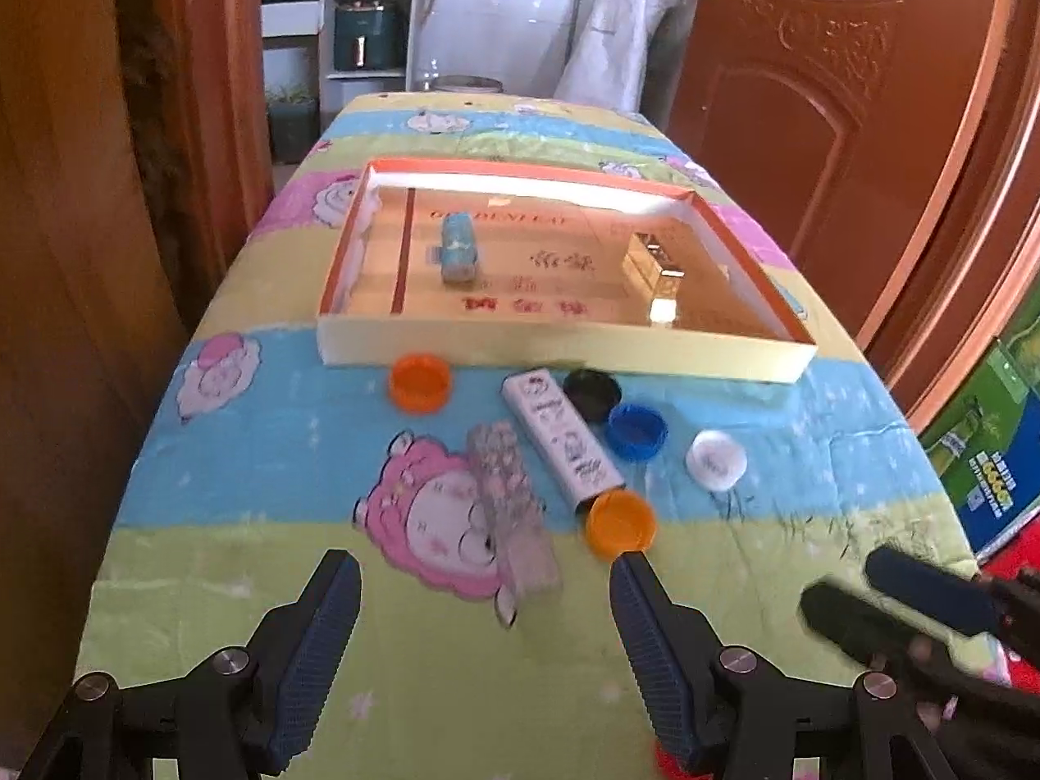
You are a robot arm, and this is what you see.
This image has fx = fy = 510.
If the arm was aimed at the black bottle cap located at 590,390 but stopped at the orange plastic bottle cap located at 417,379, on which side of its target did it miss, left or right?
Left
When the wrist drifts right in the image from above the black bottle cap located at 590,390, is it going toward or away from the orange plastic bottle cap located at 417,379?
Away from
